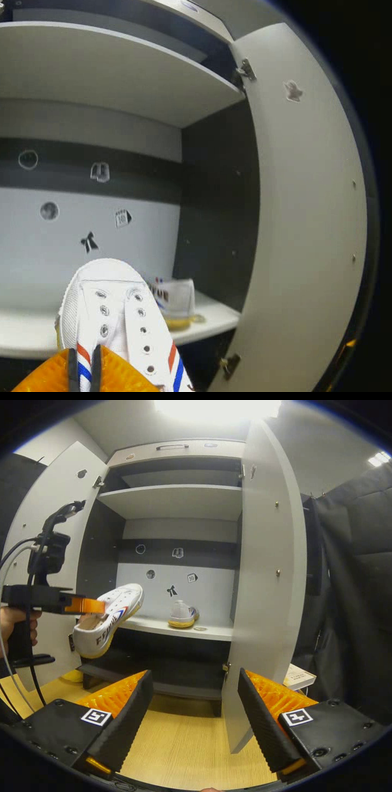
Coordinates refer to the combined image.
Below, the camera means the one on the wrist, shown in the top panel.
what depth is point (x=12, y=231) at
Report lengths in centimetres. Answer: around 38.8cm
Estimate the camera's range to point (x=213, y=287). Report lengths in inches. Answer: around 18.2in
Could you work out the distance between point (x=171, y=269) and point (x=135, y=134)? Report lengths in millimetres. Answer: around 396mm
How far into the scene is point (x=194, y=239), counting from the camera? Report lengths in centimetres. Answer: around 53.6cm
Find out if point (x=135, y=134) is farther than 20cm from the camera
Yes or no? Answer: yes
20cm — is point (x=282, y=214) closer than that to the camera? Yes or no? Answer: no
